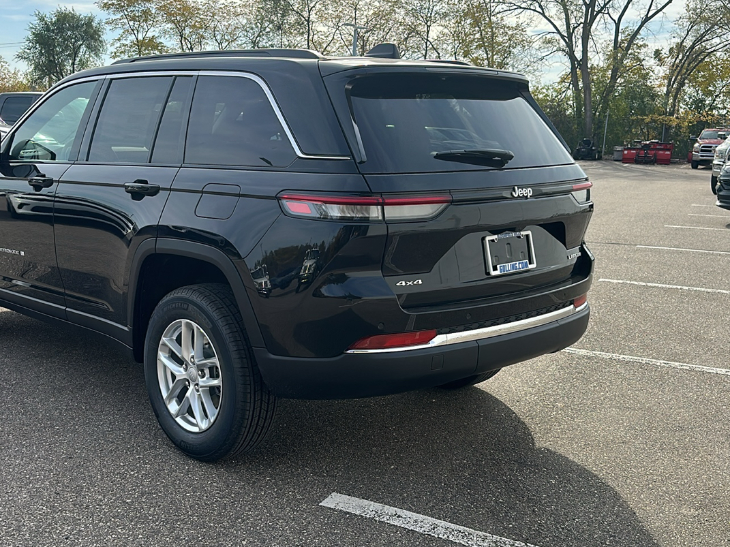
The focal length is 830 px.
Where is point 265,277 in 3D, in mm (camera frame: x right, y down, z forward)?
(-398, 16, 3296)

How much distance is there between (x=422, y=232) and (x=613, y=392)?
7.38 ft

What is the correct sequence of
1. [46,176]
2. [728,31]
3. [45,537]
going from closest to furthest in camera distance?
1. [45,537]
2. [46,176]
3. [728,31]

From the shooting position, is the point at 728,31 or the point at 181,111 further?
the point at 728,31

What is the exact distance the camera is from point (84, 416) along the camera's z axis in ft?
13.8

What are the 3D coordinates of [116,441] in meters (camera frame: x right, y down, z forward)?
(-1.19, 0.81, 3.92)

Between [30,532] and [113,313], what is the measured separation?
1371 mm

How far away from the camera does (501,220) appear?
351 cm

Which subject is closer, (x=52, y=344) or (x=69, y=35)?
(x=52, y=344)

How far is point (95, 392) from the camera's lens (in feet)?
15.1

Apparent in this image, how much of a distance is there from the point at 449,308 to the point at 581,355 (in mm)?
2568

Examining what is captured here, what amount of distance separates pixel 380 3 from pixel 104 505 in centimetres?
5439

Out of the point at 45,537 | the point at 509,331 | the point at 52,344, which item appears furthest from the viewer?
the point at 52,344

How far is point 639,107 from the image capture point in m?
50.8

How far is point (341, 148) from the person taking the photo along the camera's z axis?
10.6 ft

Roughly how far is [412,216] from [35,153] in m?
2.70

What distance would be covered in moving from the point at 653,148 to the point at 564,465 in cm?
4226

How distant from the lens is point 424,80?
3609 mm

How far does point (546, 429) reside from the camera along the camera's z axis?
430 cm

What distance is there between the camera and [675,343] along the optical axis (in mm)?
6045

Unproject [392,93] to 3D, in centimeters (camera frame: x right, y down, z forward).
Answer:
(11, -75, 349)

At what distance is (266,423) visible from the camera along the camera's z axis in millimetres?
3584
